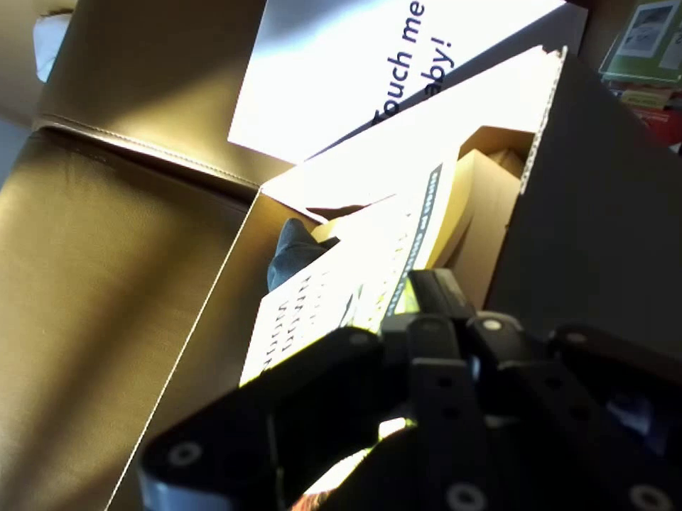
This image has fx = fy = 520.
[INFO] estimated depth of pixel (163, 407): 0.407 m
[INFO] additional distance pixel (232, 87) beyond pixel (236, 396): 0.372 m
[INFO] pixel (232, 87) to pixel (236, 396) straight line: 0.421 m
